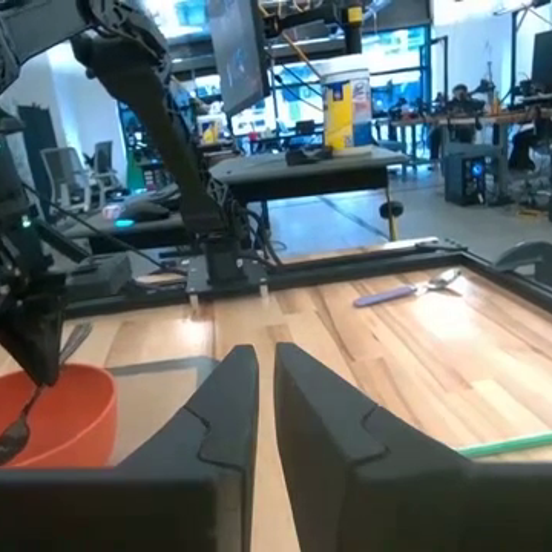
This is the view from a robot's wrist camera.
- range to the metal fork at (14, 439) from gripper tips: 0.365 m.
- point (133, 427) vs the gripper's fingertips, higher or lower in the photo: Lower.
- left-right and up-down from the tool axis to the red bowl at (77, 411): Left: 0.135 m; down: 0.199 m.
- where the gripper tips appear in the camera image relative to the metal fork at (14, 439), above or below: Above.
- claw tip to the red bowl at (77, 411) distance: 0.355 m.
